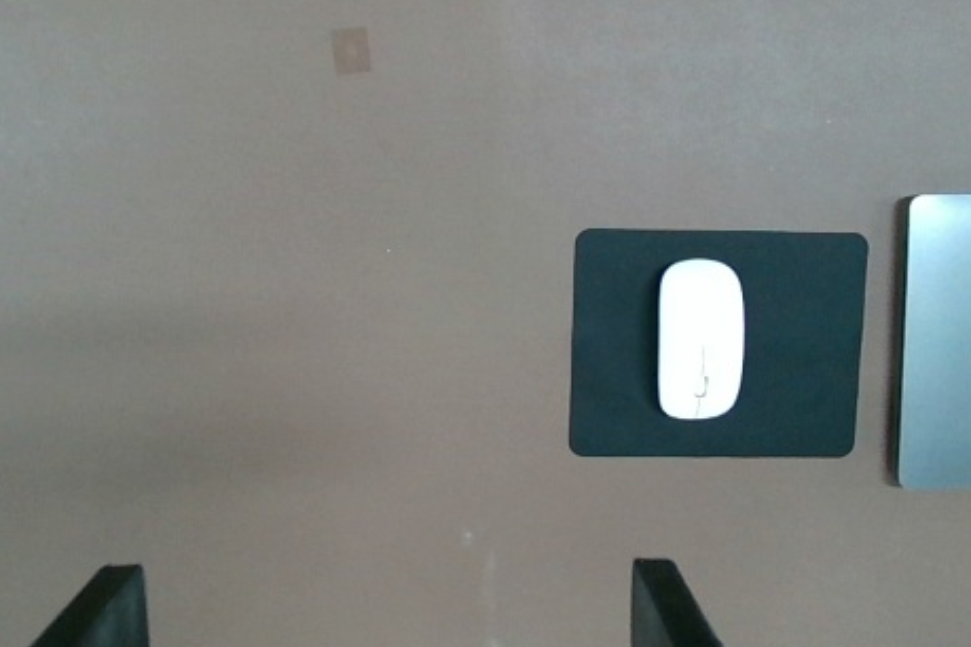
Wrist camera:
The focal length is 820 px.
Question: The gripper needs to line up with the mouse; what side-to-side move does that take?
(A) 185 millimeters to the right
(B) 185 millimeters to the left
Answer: (A) 185 millimeters to the right

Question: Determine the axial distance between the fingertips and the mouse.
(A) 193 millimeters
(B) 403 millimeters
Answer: (B) 403 millimeters

